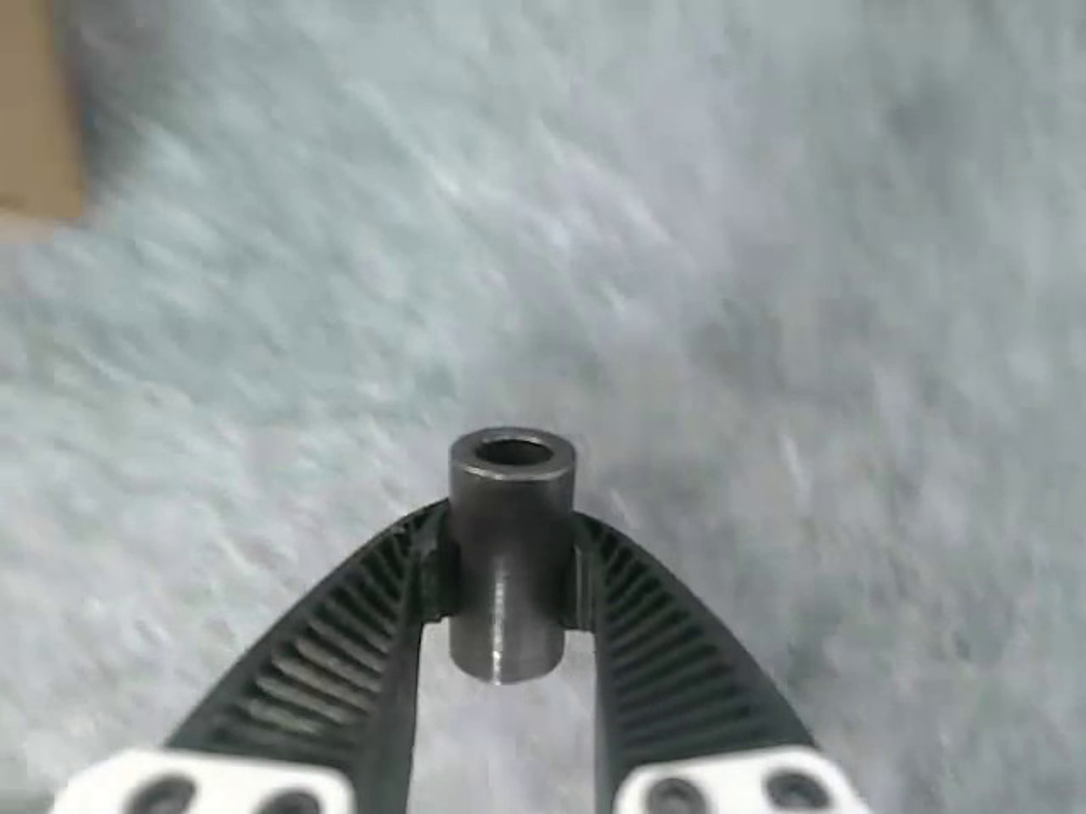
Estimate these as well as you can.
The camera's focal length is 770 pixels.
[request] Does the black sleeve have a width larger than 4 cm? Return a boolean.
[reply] false
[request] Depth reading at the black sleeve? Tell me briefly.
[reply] Somewhere near 11.3 cm.
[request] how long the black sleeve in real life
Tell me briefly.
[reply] Somewhere around 3.9 cm.
